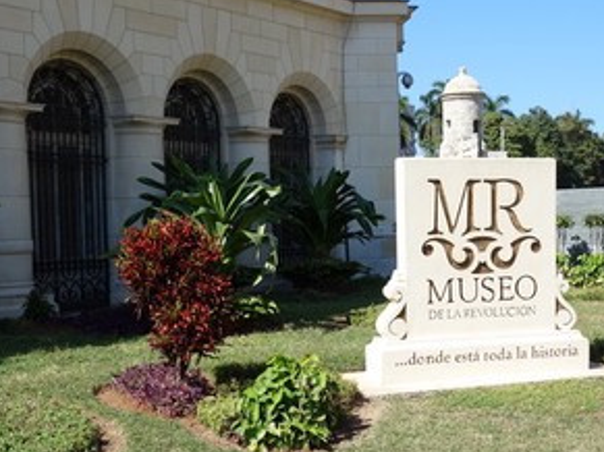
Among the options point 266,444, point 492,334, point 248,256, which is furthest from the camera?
point 248,256

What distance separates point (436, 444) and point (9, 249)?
26.7 feet

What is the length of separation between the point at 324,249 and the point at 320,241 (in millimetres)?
176

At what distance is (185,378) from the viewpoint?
779 cm

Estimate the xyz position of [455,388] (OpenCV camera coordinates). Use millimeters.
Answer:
(1396, 1481, 8396)

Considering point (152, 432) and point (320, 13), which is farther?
point (320, 13)

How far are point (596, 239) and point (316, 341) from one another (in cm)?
1590

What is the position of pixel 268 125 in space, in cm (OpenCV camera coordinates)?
(-61, -187, 1761)

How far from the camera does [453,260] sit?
28.8 feet

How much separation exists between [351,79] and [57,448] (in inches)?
549

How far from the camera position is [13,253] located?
1296 centimetres

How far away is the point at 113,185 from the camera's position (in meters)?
14.9

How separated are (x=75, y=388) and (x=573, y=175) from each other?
57.2m

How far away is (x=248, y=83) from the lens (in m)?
16.7

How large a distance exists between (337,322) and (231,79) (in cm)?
595

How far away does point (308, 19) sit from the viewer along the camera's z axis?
18119 millimetres

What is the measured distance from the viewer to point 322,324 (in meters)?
12.3

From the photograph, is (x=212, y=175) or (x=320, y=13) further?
(x=320, y=13)

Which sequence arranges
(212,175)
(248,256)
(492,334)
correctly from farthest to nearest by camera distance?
(248,256) → (212,175) → (492,334)

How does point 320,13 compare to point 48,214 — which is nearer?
point 48,214

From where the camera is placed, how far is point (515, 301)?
900cm

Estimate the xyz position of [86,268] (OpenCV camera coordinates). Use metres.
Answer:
(-3.39, 0.68, 14.83)

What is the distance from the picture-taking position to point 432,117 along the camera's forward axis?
2404 inches
